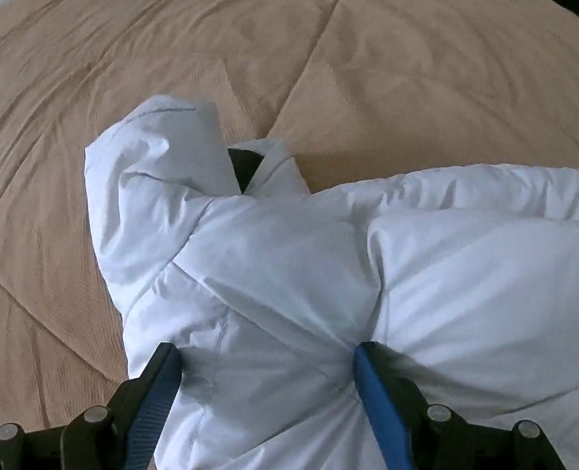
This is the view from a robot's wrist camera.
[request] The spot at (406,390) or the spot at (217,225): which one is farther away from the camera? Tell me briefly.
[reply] The spot at (217,225), I'd say.
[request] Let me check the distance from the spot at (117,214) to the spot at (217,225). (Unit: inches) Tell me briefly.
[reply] About 1.9 inches, straight-line.
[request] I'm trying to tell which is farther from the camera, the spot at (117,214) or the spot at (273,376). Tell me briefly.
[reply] Farther: the spot at (117,214)
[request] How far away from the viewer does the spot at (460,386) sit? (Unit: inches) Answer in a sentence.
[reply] Its depth is about 3.9 inches.
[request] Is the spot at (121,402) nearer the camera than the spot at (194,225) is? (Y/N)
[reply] Y.
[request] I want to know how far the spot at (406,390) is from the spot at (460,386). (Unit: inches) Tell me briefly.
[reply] Around 1.3 inches, point to point.
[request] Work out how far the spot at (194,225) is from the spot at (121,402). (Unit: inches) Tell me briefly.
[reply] Best guess: 2.7 inches.
